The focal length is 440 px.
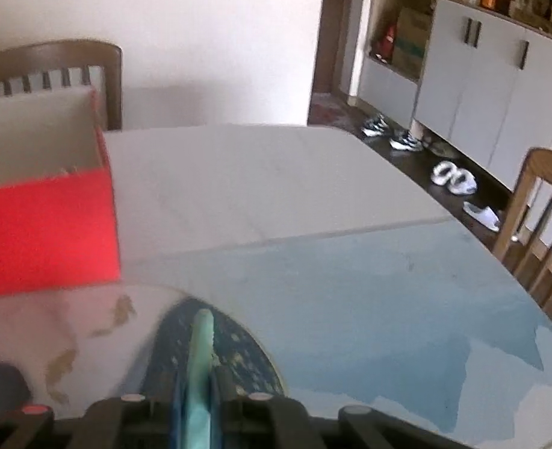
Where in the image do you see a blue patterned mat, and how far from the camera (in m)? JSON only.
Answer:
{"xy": [359, 307], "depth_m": 0.380}

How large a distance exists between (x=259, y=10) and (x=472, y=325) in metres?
1.106

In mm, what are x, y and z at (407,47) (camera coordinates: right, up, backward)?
(849, 1106, -2582)

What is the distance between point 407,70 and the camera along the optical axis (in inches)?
103.64

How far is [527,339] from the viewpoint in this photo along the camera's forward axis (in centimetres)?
37.8

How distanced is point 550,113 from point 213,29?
60.61 inches

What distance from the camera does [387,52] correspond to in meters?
2.759

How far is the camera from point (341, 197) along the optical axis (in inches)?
20.89

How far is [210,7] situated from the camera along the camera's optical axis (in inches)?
45.11

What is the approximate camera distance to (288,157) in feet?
1.957

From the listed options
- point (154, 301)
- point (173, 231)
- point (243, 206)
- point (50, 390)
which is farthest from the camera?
point (243, 206)

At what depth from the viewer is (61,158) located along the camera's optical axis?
1.563 feet

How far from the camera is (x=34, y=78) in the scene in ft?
3.320

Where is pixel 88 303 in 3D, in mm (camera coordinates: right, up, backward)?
(-151, -63, -335)

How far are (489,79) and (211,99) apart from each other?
1.547 metres

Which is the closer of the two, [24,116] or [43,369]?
[43,369]

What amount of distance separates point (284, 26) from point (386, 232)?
0.985 metres

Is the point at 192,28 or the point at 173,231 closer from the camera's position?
the point at 173,231
